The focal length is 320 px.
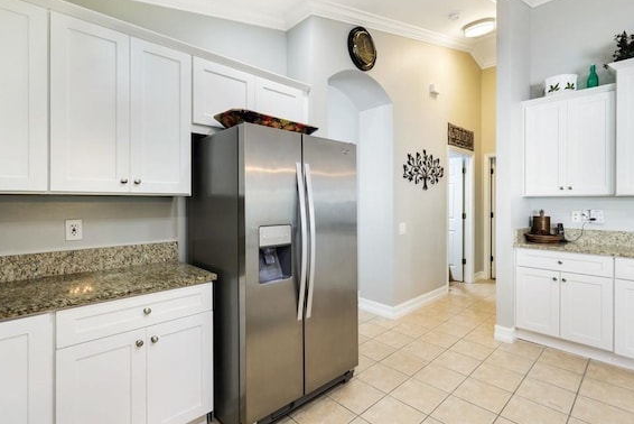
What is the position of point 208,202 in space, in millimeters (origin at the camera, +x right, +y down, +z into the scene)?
(-691, -63, 2120)

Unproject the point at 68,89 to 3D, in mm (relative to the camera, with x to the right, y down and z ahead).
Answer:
(-1281, -637, 1729)

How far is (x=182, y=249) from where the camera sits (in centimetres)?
243

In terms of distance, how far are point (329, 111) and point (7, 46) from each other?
3142 millimetres

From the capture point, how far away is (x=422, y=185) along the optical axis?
4030 mm

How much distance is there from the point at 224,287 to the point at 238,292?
159mm

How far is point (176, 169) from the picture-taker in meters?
2.11

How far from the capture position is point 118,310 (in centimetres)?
164

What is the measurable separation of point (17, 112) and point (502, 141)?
357cm

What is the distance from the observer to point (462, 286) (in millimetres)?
4885

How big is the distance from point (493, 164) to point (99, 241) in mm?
5227

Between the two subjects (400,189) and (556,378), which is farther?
(400,189)

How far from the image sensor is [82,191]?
5.92 feet

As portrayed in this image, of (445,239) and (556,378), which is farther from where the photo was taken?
(445,239)

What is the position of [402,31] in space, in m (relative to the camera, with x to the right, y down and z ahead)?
(0.98, -2.04, 3.59)

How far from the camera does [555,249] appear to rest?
8.95 feet

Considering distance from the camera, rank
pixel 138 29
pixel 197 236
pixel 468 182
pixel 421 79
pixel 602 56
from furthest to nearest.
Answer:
pixel 468 182 → pixel 421 79 → pixel 602 56 → pixel 197 236 → pixel 138 29

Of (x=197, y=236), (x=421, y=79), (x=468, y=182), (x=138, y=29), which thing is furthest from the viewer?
(x=468, y=182)

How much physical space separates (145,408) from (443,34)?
178 inches

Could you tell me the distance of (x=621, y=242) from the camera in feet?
8.97

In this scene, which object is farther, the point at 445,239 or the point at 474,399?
the point at 445,239

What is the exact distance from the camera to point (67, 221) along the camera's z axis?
2.03 m

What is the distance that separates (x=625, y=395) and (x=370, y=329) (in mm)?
1993
